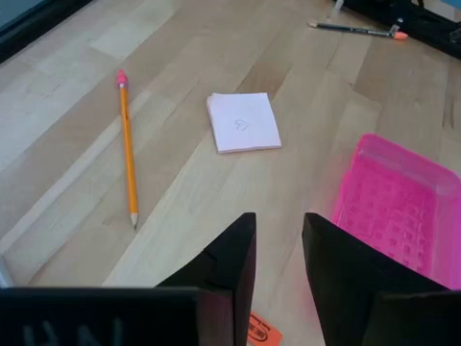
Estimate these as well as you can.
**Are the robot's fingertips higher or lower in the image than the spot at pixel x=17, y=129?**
Lower.

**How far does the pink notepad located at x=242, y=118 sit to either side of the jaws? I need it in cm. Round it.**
Left by 2cm.

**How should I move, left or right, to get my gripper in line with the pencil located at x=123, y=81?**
Left.

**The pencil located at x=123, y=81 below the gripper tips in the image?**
No.

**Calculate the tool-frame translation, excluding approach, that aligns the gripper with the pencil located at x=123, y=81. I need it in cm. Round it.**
Left by 16cm / up by 4cm.

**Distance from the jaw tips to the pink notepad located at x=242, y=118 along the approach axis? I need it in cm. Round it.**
28cm.

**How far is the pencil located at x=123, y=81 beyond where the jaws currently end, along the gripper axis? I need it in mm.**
285mm.

